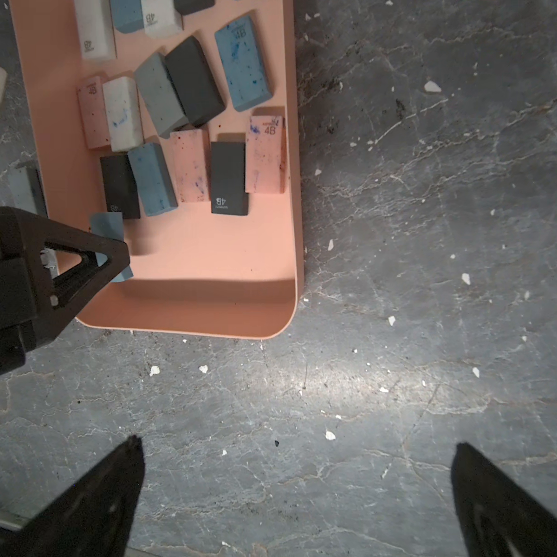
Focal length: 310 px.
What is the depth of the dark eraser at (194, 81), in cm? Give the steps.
Real span ≈ 2.8 cm
Edges: (175, 89), (212, 74)
Span in pixels = √((212 − 175)² + (89 − 74)²) = 40 px
Depth = focal length × real span / span in pixels = 310 × 2.8 / 40 = 21.7 cm
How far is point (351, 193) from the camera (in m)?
0.20
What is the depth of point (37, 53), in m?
0.21
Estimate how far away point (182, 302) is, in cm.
25.0
